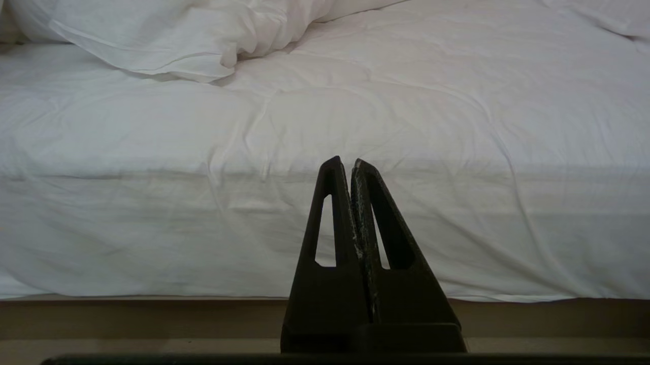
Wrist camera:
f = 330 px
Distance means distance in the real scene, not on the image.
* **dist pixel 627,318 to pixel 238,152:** 68 cm
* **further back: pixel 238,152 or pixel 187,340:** pixel 187,340
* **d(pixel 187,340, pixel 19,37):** 73 cm
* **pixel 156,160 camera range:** 40 cm
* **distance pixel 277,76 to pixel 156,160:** 23 cm
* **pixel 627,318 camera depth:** 54 cm
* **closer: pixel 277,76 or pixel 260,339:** pixel 277,76
